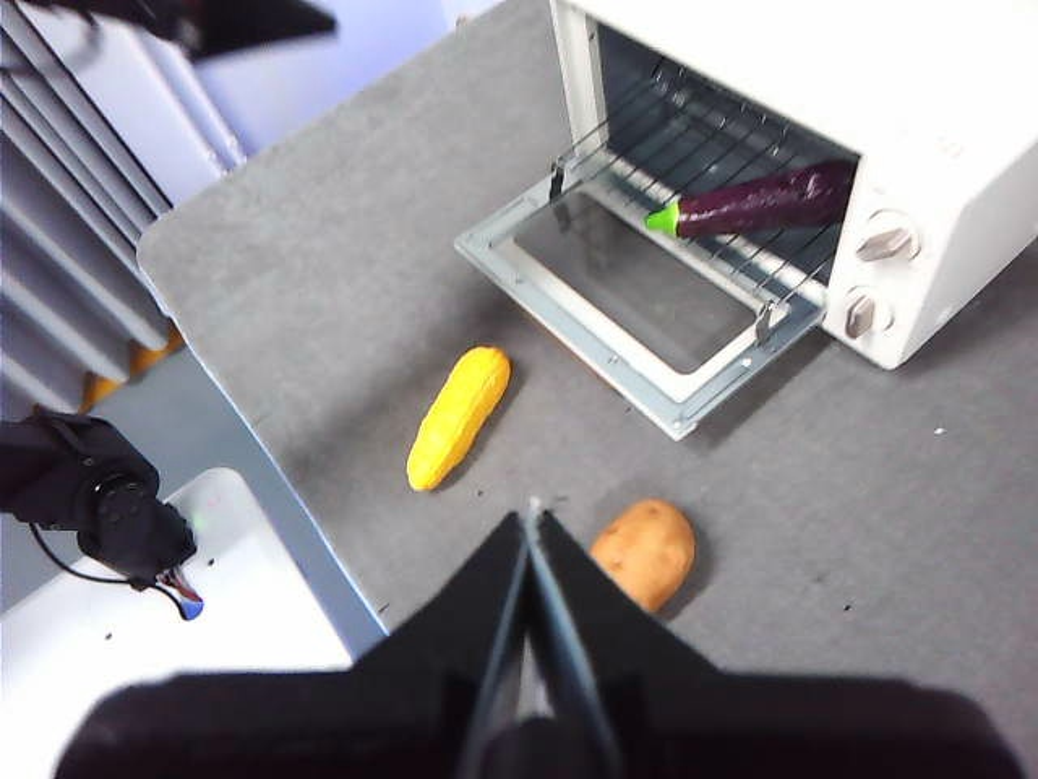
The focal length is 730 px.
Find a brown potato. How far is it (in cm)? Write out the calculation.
Location: (646, 550)
Edges: (618, 517), (681, 580)
Size in pixels = √((681 − 618)² + (580 − 517)²) = 89 px
Physical size ≈ 5.8 cm
Depth = focal length × physical size / size in pixels = 730 × 5.8 / 89 = 47.6 cm
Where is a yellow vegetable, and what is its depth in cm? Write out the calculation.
Location: (477, 382)
Edges: (414, 487), (496, 349)
Size in pixels = √((496 − 414)² + (487 − 349)²) = 161 px
Physical size ≈ 13.2 cm
Depth = focal length × physical size / size in pixels = 730 × 13.2 / 161 = 59.9 cm
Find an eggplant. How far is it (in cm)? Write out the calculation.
Location: (808, 195)
Edges: (747, 182), (759, 229)
Size in pixels = √((759 − 747)² + (229 − 182)²) = 49 px
Physical size ≈ 3.6 cm
Depth = focal length × physical size / size in pixels = 730 × 3.6 / 49 = 53.6 cm
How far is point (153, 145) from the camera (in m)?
1.391
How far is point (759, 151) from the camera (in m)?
0.673
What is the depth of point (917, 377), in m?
0.572
